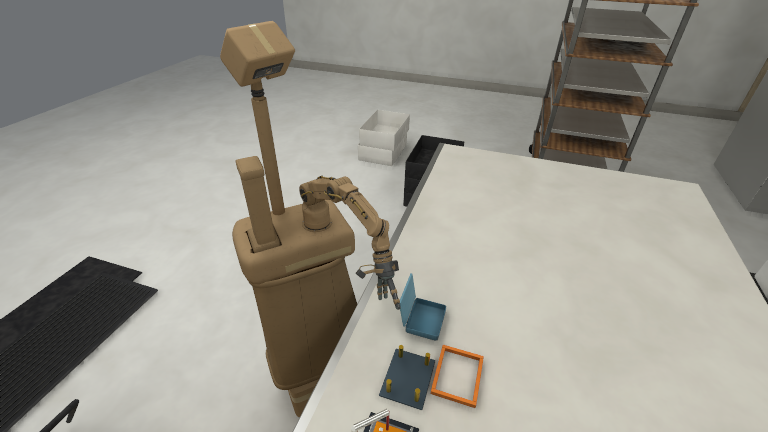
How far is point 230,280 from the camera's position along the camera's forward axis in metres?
2.779

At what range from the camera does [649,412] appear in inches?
47.29

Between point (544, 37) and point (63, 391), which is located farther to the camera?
point (544, 37)

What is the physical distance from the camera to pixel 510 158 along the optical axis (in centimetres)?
249.4

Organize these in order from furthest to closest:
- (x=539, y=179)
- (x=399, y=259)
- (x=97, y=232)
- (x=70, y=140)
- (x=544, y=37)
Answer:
(x=544, y=37)
(x=70, y=140)
(x=97, y=232)
(x=539, y=179)
(x=399, y=259)

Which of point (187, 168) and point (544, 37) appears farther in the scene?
point (544, 37)

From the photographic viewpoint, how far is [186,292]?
268.4 cm

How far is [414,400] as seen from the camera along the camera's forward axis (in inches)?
47.66

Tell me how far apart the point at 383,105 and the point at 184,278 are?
3.611 m

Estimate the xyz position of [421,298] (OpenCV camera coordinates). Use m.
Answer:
(0.147, 0.322, 1.553)

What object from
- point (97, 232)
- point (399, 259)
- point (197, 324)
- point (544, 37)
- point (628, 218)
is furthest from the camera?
point (544, 37)

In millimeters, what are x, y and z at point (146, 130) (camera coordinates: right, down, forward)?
(-2824, -1017, 4723)

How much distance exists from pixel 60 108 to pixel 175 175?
2.765 meters

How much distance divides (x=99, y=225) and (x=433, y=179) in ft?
9.205

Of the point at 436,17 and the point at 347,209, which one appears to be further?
the point at 436,17

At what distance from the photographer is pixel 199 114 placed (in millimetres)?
5134

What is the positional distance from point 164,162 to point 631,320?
13.920ft

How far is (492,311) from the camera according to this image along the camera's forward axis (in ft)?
4.941

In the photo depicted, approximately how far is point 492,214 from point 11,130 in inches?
223.91

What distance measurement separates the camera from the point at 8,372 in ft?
7.112

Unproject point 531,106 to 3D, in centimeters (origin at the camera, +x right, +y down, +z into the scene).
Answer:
(205.4, -152.5, 553.1)

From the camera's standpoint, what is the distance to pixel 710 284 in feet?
5.370

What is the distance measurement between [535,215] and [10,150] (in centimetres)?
533.6
